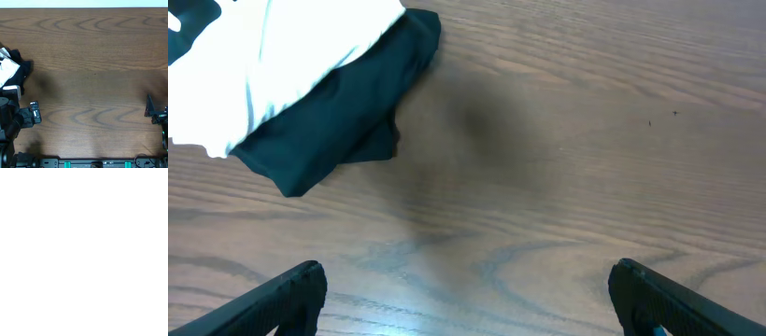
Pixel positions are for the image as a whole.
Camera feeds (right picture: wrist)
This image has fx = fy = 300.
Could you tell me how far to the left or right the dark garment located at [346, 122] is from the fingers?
Estimate: 9.6 cm to the left.
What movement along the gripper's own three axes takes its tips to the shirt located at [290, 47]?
11.7 cm to the left, 5.7 cm up and 14.2 cm forward, relative to the hand.
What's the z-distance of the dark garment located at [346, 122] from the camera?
23.9 cm from the camera.
